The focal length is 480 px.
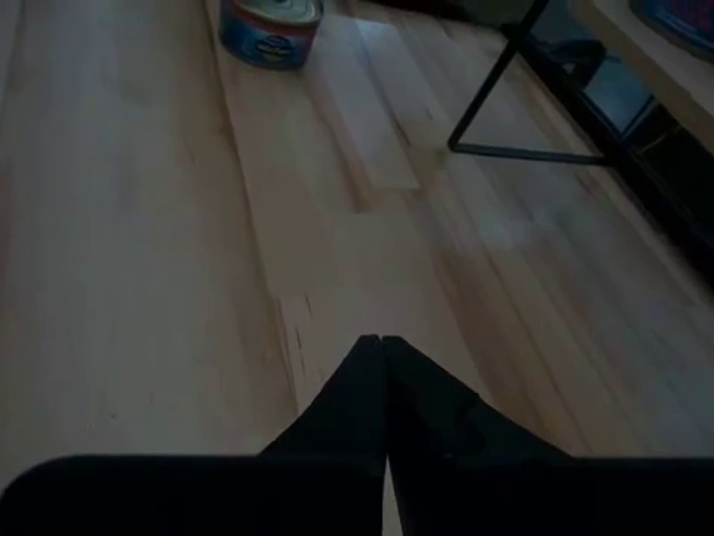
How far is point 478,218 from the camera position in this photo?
0.366m

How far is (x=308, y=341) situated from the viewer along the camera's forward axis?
24.9 centimetres

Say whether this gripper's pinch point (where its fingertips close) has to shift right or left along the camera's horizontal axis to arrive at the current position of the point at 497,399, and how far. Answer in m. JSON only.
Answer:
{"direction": "right", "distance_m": 0.071}

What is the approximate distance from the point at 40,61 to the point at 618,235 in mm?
459

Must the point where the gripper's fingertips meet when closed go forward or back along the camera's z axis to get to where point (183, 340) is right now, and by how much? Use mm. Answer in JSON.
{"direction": "forward", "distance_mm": 116}

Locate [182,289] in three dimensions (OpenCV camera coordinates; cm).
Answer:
(-8.9, 1.1, 24.3)

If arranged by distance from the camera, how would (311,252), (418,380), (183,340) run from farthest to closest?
(311,252), (183,340), (418,380)

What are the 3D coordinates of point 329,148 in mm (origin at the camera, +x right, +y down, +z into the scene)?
(-21, -89, 358)

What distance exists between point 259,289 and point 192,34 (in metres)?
0.256

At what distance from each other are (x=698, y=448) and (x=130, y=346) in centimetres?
33.0

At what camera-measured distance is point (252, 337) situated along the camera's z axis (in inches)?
9.44

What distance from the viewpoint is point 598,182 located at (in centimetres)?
46.7

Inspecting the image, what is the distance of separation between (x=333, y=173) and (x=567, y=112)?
340 millimetres

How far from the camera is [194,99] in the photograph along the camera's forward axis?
0.340m

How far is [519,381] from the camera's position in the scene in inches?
11.11

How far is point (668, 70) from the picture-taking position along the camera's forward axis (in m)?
0.255

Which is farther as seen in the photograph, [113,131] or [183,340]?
[113,131]

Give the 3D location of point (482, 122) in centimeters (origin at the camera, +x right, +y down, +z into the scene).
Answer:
(11.9, -13.8, 46.4)

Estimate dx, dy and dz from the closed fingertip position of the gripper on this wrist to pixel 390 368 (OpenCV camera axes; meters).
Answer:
(0.000, -0.001, -0.024)

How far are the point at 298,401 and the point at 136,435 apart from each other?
7.2 cm

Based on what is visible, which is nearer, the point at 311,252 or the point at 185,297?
the point at 185,297

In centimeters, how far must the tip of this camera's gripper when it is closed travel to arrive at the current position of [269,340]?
14.3

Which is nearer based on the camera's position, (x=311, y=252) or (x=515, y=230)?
(x=311, y=252)

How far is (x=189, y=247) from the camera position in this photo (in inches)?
10.22

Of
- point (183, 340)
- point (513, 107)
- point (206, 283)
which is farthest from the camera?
point (513, 107)

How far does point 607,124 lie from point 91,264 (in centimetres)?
50.5

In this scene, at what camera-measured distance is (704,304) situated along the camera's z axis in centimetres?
39.9
